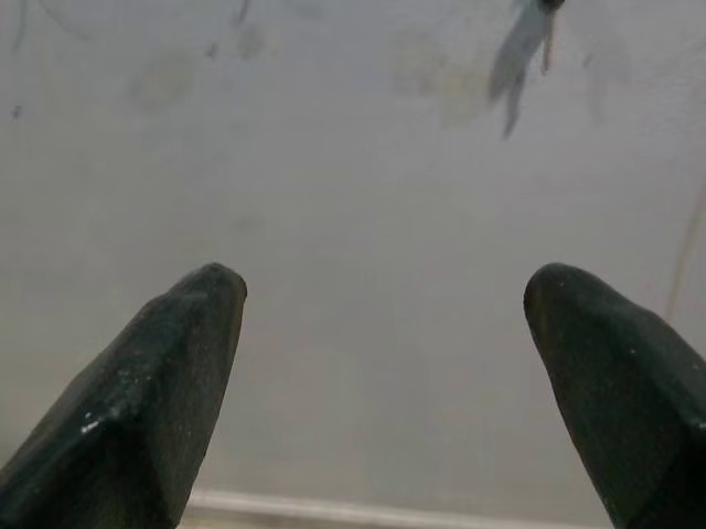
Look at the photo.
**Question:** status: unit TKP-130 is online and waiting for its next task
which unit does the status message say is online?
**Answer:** unit TKP-130

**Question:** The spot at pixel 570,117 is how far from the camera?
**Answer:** 0.412 metres.

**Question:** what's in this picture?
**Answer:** two dark, rounded gripper fingers reach in from the lower corners over a plain grey surface with some stains and marks, and a small dark thing casts a shadow near the top right.

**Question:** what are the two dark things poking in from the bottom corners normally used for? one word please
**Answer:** gripping

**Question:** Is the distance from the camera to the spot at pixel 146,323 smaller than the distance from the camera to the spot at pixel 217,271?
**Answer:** Yes.

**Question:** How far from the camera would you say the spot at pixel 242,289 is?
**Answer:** 0.105 metres.

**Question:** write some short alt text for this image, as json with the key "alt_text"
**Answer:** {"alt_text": "two dark gripper fingers in front of a scuffed grey surface"}

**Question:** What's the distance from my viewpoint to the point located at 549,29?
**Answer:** 0.378 metres.

